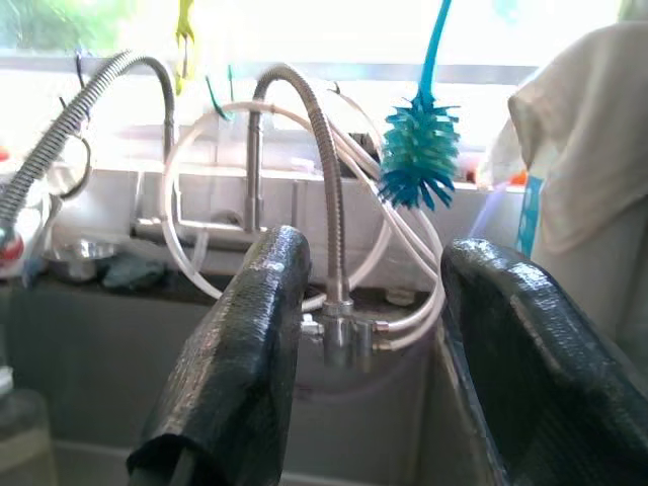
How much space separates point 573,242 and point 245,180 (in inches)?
13.15

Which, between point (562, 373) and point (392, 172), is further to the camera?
point (392, 172)

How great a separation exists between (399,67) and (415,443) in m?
0.412

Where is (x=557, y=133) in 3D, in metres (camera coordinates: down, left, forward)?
(-0.080, -0.181, 0.304)

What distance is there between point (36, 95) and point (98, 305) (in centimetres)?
28.7

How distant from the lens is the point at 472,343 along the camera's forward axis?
84 mm

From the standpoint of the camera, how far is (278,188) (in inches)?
17.82

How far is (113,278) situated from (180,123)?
194mm

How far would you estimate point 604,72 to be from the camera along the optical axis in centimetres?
27.8

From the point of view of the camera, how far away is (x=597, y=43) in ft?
0.939

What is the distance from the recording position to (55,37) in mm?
540

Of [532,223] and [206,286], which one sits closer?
[532,223]

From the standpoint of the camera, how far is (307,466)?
0.479 meters

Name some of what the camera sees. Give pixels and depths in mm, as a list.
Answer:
- blue brush [421, 152]: 295 mm
- faucet hoses [335, 201]: 303 mm

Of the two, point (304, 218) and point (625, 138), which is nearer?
point (625, 138)

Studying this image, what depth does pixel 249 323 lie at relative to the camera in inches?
2.42

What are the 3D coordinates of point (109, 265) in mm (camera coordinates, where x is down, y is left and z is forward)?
(34, 254, 477)

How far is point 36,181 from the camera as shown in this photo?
27.5 centimetres
